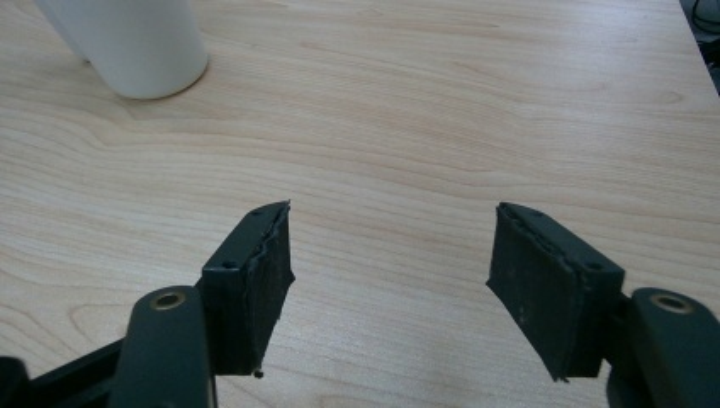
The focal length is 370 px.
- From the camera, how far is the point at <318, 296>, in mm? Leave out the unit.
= 158
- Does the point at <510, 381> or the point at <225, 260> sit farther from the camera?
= point at <510, 381>
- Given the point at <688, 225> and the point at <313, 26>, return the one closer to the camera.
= point at <688, 225>
